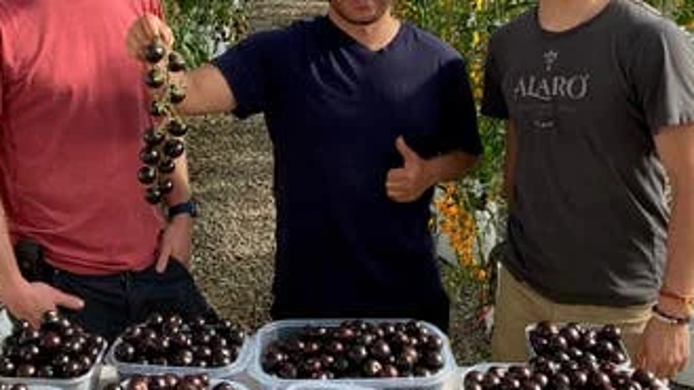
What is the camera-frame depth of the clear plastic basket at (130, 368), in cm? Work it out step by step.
Opposite edges: (108, 363), (252, 359)
Actual size across the line of sight: about 29.8 cm
Size in pixels = sqrt((252 - 108)^2 + (363 - 359)^2) = 144 px
Focal length: about 990 px
Distance = focal length * actual size / size in pixels = 990 * 29.8 / 144 = 204.9 cm
